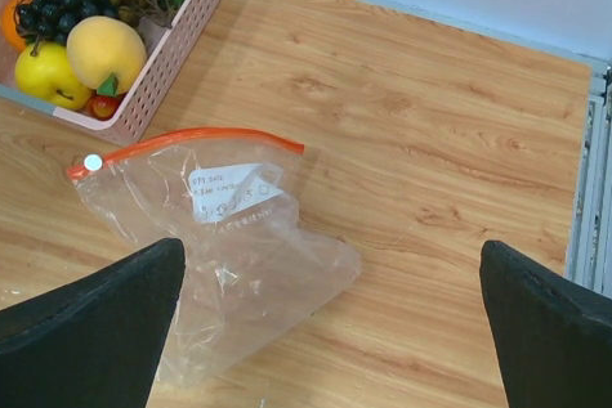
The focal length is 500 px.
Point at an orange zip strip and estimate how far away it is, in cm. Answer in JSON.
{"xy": [79, 171], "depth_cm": 47.8}
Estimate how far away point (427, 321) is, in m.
0.557
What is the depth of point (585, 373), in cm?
8.5
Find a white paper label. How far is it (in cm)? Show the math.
Location: (222, 191)
Opposite edges: (193, 197), (278, 188)
Size in the image = √((278 − 193)² + (197 − 188)²) = 85 px
Physical size ≈ 8.5 cm
Depth = focal length × physical size ÷ size in the image = 500 × 8.5 ÷ 85 = 50.0 cm
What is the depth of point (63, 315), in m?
0.089
